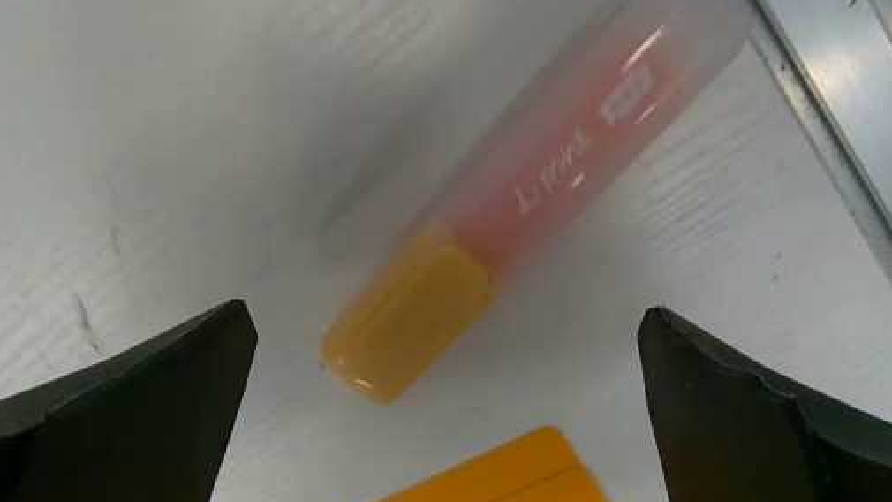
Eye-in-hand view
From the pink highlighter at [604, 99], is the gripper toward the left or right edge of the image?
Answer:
Left
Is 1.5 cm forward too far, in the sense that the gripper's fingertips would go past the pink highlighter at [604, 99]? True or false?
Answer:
False
